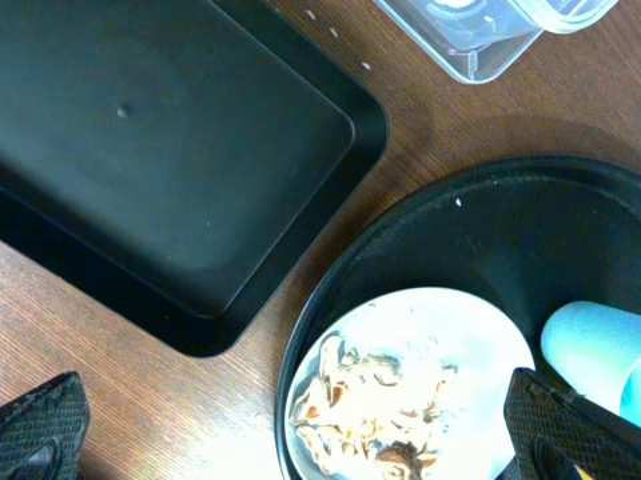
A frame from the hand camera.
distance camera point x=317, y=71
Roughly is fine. 27 cm
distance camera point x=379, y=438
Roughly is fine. 32 cm
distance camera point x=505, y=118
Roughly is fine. 30 cm
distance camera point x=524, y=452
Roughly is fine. 9 cm
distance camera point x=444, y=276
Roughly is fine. 32 cm
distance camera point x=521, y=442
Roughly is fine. 9 cm
